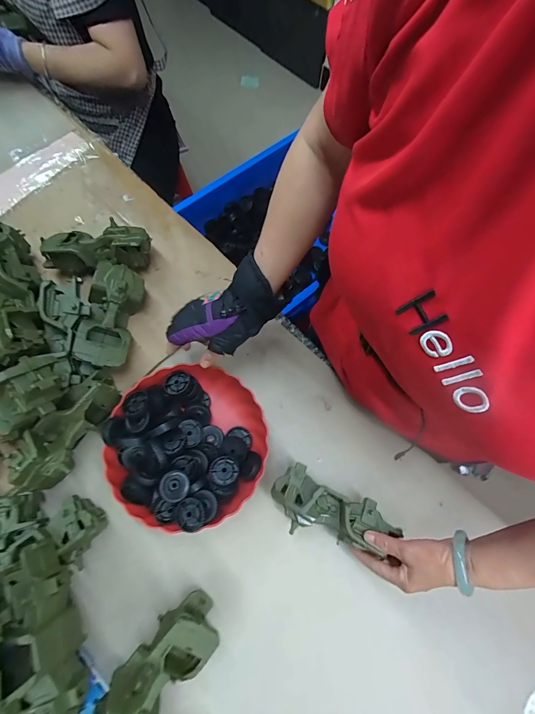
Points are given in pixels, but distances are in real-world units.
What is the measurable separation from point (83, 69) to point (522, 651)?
137.0 cm

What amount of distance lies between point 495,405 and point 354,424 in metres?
0.39

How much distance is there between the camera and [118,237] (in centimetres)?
55.5

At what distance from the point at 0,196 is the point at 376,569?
0.97 metres

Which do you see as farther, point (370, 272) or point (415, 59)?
point (370, 272)

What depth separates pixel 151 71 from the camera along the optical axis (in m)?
0.91

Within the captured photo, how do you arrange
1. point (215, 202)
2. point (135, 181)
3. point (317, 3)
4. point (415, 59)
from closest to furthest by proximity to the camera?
point (415, 59) < point (135, 181) < point (215, 202) < point (317, 3)

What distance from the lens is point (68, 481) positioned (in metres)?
0.51

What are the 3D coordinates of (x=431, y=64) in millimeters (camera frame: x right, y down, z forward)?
(75, -133, 147)

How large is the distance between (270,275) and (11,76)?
0.87 m

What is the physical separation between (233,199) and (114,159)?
0.31 metres

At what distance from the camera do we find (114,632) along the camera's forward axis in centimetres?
46.9

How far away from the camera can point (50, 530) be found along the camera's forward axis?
44.5 centimetres

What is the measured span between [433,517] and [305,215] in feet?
1.62

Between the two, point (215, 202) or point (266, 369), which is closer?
point (266, 369)

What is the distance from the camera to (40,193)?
0.66 m

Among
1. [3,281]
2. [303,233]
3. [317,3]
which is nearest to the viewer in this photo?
[303,233]

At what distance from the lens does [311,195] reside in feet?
1.18

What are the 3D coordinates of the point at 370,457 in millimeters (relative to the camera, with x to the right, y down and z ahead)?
(178, 172, 553)

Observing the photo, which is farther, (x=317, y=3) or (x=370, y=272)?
(x=317, y=3)

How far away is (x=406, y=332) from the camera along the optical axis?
21.2cm

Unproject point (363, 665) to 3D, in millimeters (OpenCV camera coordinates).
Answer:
(153, 489, 510)

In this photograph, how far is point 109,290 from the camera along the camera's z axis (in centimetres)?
52.8
